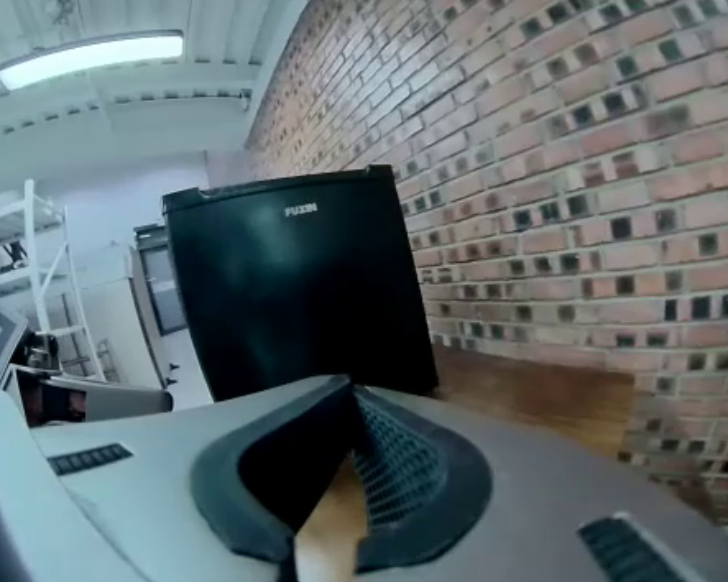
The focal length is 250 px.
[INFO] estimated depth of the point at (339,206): 39.9 cm
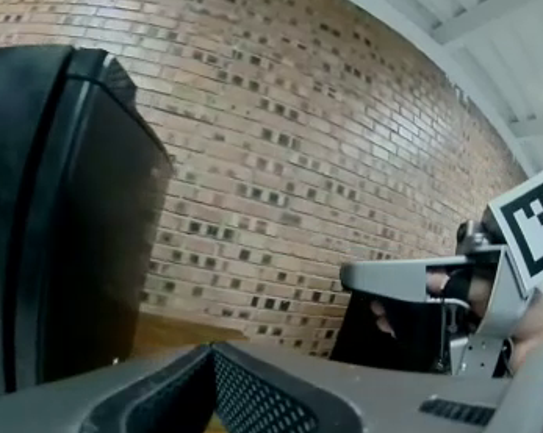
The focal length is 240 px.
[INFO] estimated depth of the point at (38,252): 11.8 cm
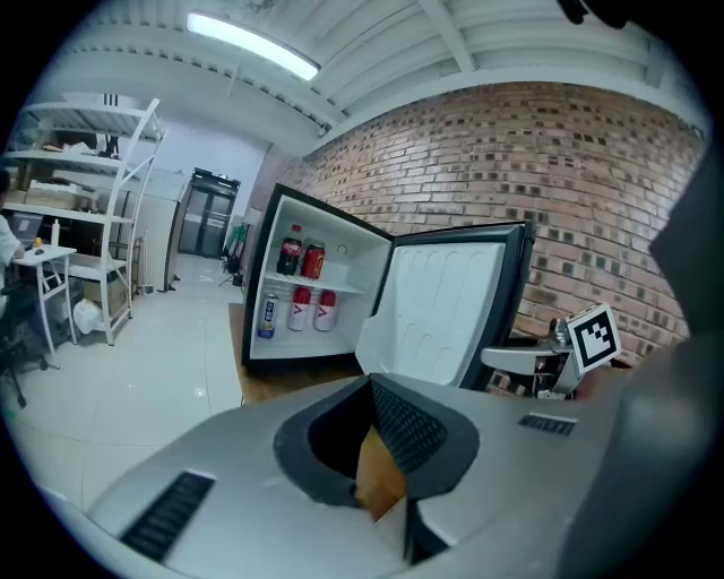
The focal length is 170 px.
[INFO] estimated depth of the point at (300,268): 54.9 cm
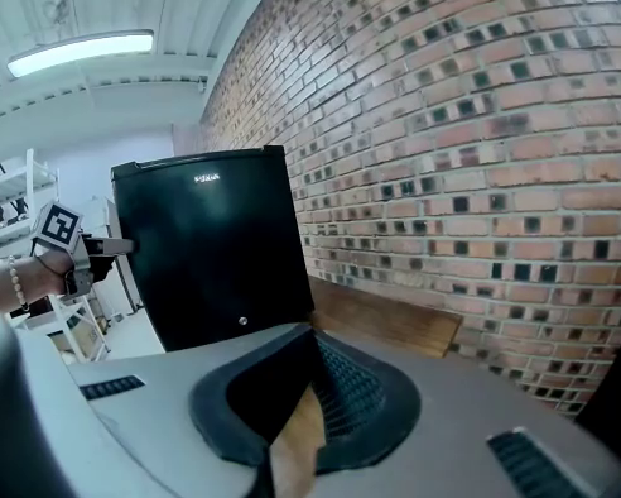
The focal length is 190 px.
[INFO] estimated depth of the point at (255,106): 97.9 cm
